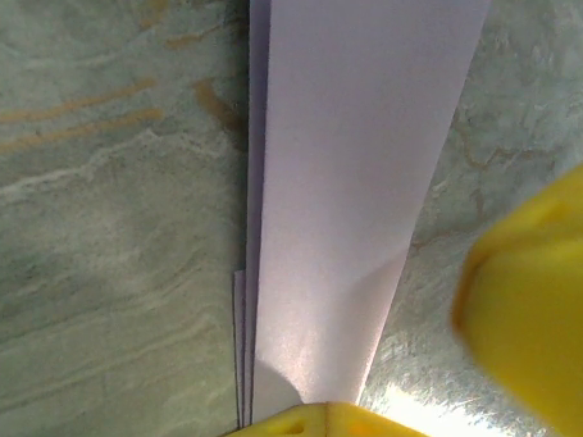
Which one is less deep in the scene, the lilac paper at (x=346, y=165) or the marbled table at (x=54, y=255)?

marbled table

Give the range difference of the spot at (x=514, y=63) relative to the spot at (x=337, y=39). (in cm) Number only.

4.9

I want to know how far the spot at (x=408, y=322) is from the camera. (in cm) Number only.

11.3

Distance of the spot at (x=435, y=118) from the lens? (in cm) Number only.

10.7

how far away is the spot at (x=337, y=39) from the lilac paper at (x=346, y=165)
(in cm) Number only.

2.1

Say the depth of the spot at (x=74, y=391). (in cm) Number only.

6.1

